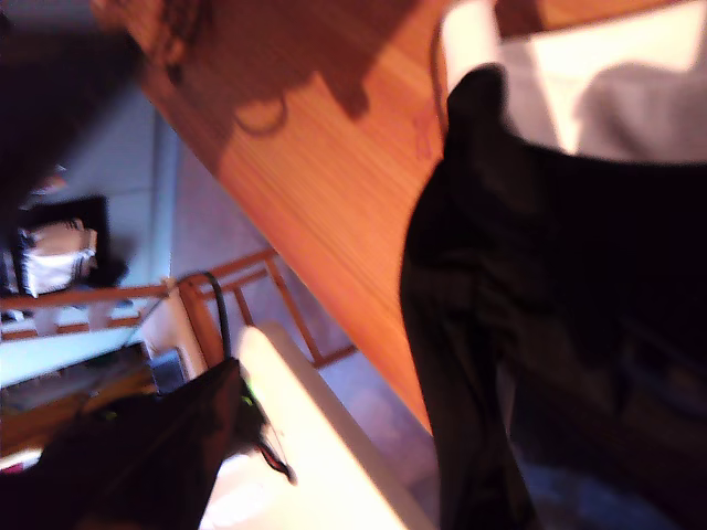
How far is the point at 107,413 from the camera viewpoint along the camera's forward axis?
380 mm

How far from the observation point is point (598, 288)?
206mm

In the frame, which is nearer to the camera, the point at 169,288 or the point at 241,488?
the point at 241,488

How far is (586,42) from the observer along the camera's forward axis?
7.61 inches

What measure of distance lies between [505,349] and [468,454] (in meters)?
0.065

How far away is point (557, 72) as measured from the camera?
0.665 ft

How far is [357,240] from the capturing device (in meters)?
0.321

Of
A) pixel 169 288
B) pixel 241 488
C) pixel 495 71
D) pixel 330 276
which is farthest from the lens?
pixel 169 288

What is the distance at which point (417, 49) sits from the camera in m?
0.252

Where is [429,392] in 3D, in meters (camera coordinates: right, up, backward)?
(0.039, -0.072, -0.282)

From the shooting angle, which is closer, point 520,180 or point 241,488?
point 520,180

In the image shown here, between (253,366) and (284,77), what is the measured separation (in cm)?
24.9

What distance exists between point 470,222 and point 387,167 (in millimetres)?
68

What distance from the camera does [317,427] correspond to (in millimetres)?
403

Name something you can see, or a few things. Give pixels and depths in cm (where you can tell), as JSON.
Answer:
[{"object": "shorts", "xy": [574, 330]}, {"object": "table", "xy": [331, 188], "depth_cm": 32.8}]

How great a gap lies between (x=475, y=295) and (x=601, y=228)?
70mm

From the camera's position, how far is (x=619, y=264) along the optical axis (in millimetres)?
199

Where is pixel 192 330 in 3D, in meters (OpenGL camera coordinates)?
(-0.450, -0.177, -1.354)
